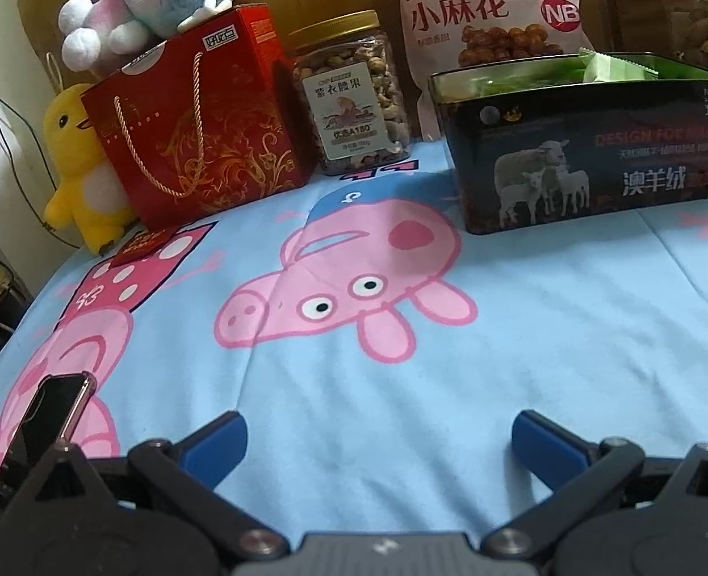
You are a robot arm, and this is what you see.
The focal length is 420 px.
Prompt: The open dark box at (591, 153) and the red gift bag at (193, 125): which one is nearer to the camera?
Response: The open dark box

Prompt: When you look at this photo, can you tell me which of the two, the yellow duck plush at (76, 165) or the blue cartoon-pig sheet at (545, 324), is positioned farther away from the camera that took it?
Response: The yellow duck plush

Prompt: The point at (405, 544) closer than the pink snack bag at (482, 0)? (yes/no)
Response: Yes

Prompt: How far is the point at (431, 234) from me, looking through this camera?
Response: ~26.5 cm

Prompt: At what distance from the camera does the point at (530, 262) appear?
Response: ~21.5 cm

Prompt: how much farther is the point at (71, 207) compared to the point at (636, 159)
Response: ~24.5 cm

Prompt: At what distance from the camera does the point at (671, 236) appear?
Response: ~19.2 cm

